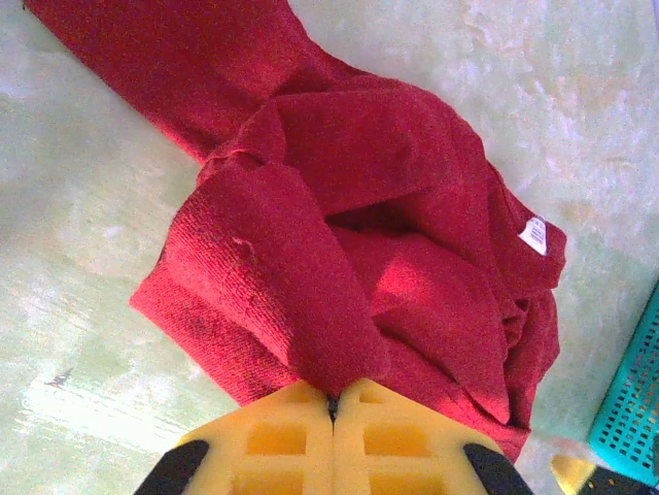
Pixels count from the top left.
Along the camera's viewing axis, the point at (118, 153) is 6.6 in out.
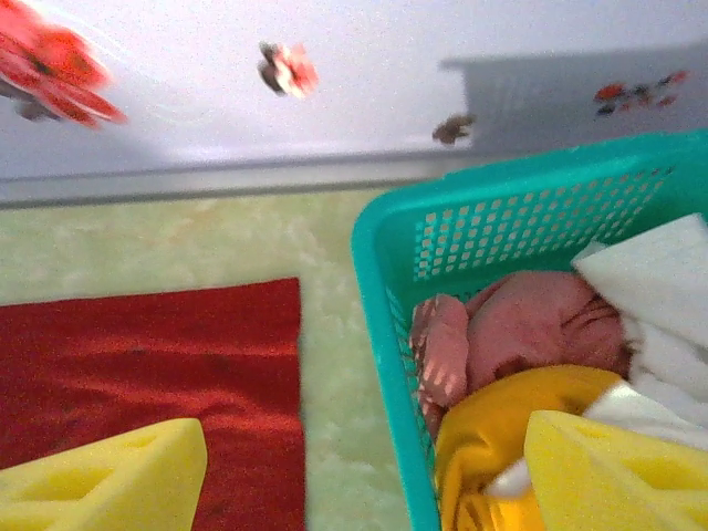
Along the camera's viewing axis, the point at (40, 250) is 13.8 in out.
